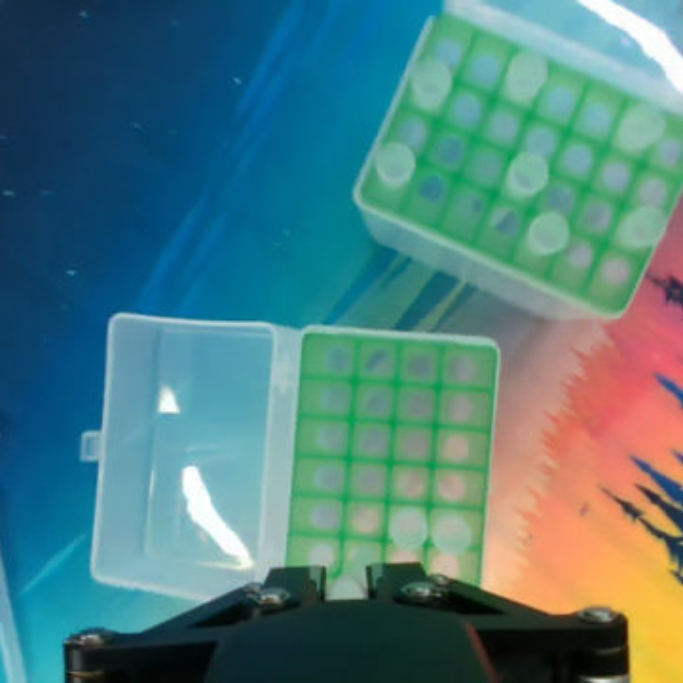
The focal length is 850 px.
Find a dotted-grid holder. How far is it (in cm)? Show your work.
Position in the image: (395, 414)
Edges: (295, 460), (488, 475)
Apparent span = √((488 - 295)² + (475 - 460)²) = 194 px
Physical span ≈ 8.2 cm
Depth = focal length × physical span / apparent span = 850 × 8.2 / 194 = 35.9 cm
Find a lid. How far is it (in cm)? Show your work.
Position in the image: (198, 405)
Edges: (185, 596), (206, 323)
Apparent span = √((206 - 185)² + (596 - 323)²) = 274 px
Physical span ≈ 15.5 cm
Depth = focal length × physical span / apparent span = 850 × 15.5 / 274 = 48.1 cm
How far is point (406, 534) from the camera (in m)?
0.36
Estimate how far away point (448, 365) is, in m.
0.36
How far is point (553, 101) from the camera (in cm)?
35.5
